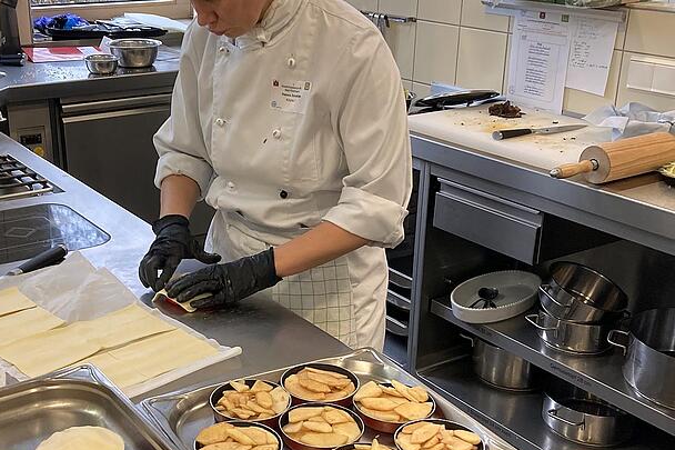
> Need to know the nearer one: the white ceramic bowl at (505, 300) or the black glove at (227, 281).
Pretty sure it's the black glove.
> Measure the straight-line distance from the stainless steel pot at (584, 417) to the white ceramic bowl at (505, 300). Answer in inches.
About 16.6 in, straight-line.
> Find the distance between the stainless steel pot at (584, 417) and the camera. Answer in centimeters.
Roughly 316.6 cm.
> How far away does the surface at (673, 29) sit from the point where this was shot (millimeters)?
About 3076 mm from the camera.
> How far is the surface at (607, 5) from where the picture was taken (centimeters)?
316.6 cm from the camera.
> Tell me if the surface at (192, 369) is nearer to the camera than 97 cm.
no
